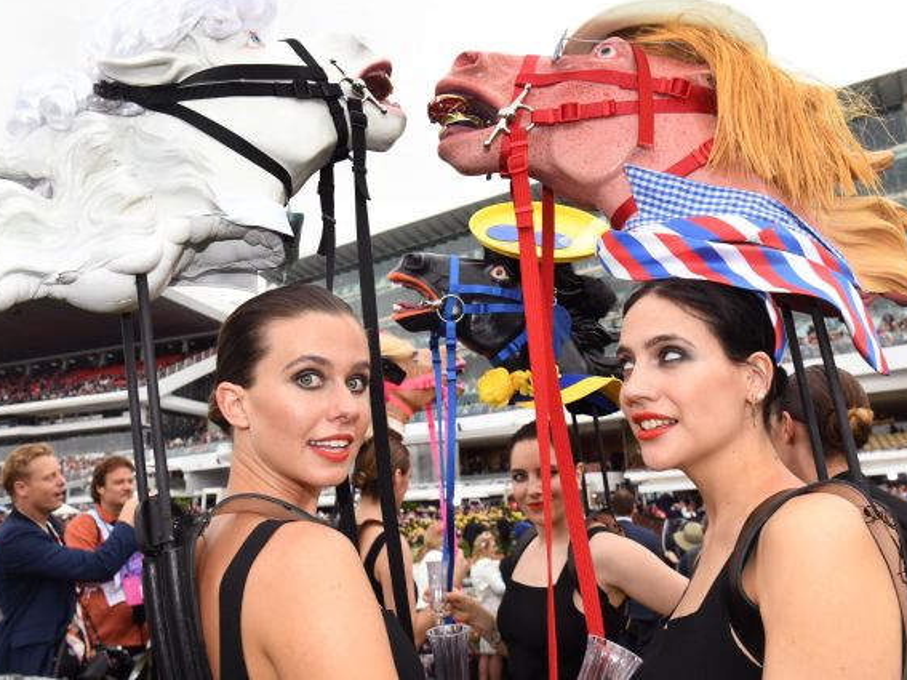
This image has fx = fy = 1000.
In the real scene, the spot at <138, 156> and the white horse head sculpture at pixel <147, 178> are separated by 0.04m, point to point.
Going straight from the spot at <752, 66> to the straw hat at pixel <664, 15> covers 0.17m.
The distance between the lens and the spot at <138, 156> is 1.44m.
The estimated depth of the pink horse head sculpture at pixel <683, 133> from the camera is 1.55m.
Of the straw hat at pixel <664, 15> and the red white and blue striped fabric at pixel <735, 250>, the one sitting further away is the straw hat.
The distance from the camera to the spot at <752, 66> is 1.52m.
